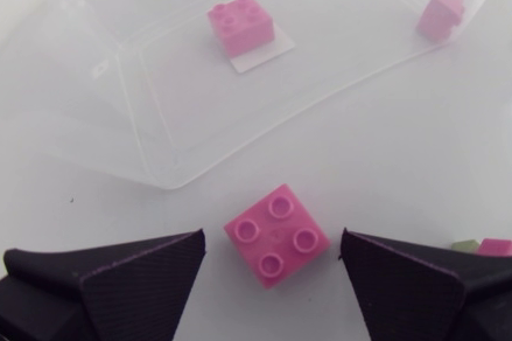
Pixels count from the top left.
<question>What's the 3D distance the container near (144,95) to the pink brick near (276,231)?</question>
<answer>0.123 m</answer>
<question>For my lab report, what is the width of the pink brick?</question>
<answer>0.030 m</answer>
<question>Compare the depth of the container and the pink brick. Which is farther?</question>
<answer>the container</answer>
